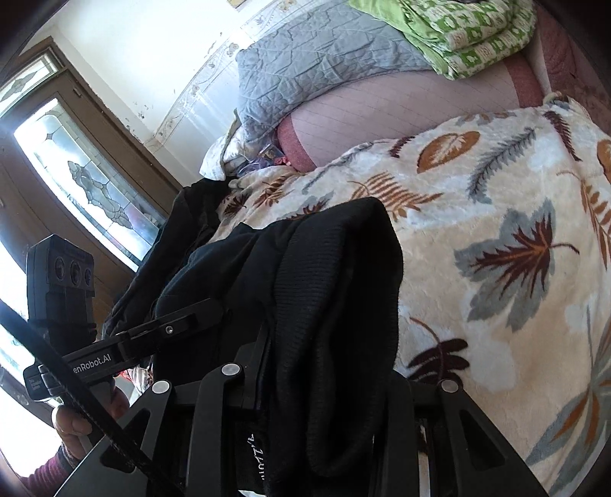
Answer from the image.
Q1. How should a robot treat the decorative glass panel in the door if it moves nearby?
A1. Avoid bumping it; glass may break

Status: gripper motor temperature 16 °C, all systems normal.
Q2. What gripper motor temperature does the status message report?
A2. The gripper motor temperature is reported as 16 °C.

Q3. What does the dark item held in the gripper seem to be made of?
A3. Soft knitted fabric

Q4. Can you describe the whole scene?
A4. A black gripper is holding a dark piece of cloth in front of a bed or couch covered with a leaf-patterned blanket. Folded bedding in grey, pink and green is piled at the back. On the left there is a door with decorative glass, and a person's hand is partly visible below it.

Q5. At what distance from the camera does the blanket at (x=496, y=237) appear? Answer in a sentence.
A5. From the lens, the blanket at (x=496, y=237) is about 19.2 cm away.

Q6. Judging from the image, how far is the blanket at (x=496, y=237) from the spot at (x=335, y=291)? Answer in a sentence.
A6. distance from the blanket at (x=496, y=237) to the spot at (x=335, y=291) is roughly 23.6 cm

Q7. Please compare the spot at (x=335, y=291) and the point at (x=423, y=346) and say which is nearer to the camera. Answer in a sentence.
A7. The nearer to the camera, of the spot at (x=335, y=291) and the point at (x=423, y=346), is the spot at (x=335, y=291).

